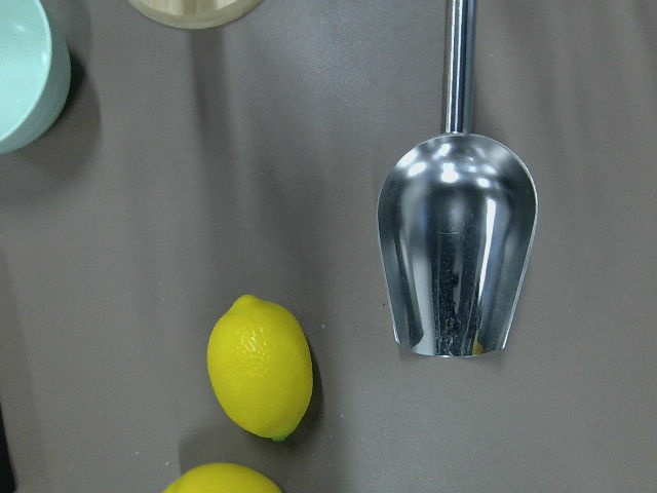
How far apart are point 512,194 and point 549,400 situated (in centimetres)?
14.6

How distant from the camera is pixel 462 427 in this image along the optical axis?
0.33 m

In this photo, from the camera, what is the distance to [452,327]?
0.31 metres

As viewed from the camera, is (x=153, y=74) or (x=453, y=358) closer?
(x=453, y=358)

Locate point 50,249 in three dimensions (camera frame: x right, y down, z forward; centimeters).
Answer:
(-21.6, 0.3, 36.6)

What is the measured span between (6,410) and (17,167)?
0.620 ft

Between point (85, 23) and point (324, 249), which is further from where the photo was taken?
point (85, 23)

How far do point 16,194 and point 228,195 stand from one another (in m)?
0.17

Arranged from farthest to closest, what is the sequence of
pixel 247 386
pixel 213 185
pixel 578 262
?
pixel 213 185 > pixel 578 262 > pixel 247 386

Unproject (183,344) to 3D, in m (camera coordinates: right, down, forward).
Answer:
(-0.109, 0.074, 0.352)

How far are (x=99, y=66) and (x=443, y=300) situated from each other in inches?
12.31

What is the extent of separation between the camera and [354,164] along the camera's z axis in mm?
343

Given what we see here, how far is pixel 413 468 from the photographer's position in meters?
0.33

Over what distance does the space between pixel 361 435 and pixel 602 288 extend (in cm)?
19.4

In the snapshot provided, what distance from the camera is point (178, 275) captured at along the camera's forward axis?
1.163 ft

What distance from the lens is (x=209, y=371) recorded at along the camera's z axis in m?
0.30

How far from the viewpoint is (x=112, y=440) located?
35.6 centimetres

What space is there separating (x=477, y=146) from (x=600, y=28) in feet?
0.46

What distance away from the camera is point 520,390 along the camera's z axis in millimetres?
325

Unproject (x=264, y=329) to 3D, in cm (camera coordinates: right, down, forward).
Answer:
(-4.0, 5.1, 29.0)

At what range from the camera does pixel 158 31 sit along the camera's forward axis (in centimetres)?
36.3

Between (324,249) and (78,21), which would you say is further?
(78,21)

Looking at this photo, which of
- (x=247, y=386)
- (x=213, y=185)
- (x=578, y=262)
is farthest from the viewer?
(x=213, y=185)
